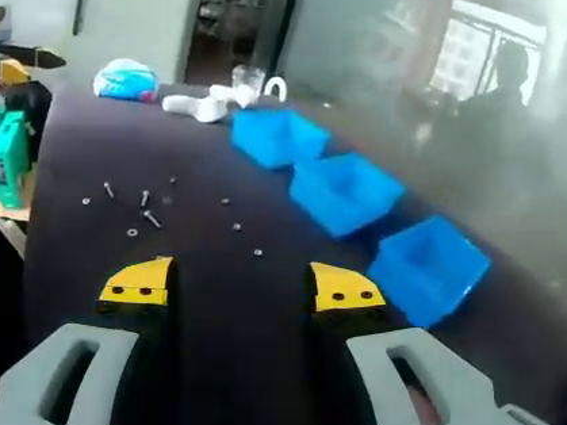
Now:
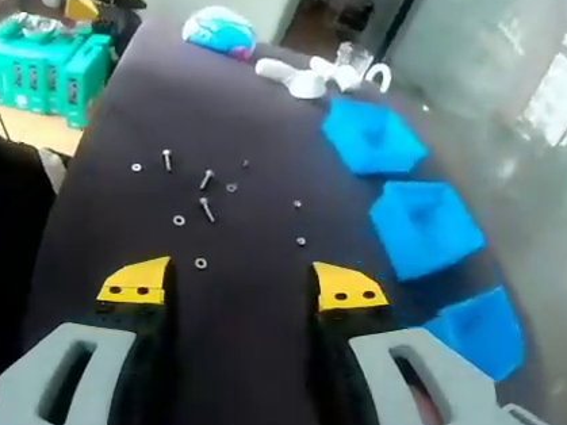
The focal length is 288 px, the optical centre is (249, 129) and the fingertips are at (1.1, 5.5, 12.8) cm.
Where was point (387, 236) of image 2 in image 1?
[312, 206]
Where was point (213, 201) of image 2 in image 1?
[155, 212]
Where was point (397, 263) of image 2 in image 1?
[328, 225]
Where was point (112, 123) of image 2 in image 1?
[57, 172]
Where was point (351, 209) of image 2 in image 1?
[274, 195]
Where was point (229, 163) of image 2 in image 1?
[160, 182]
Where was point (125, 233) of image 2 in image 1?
[91, 252]
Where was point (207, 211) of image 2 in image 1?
[153, 220]
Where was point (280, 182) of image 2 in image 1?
[207, 187]
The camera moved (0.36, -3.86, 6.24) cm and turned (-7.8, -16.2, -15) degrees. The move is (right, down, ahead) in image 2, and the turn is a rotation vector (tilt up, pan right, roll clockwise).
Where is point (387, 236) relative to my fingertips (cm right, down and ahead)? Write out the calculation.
Same point in image 1: (312, 206)
Lens distortion: too large to triangulate
Depth by eye ≈ 30.2 cm
Right of the camera ≈ 16.7 cm
Down from the camera ≈ 12.9 cm
From the fingertips = (right, down, depth) - fingertips = (16.7, 12.9, 30.2) - (1.1, 5.5, 12.8) = (15.6, 7.4, 17.4) cm
Between the fingers? no
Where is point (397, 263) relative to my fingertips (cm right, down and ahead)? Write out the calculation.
Same point in image 1: (328, 225)
Lens distortion: too large to triangulate
Depth by eye ≈ 27.8 cm
Right of the camera ≈ 17.2 cm
Down from the camera ≈ 15.6 cm
From the fingertips = (right, down, depth) - fingertips = (17.2, 15.6, 27.8) - (1.1, 5.5, 12.8) = (16.1, 10.1, 15.0) cm
Between the fingers? no
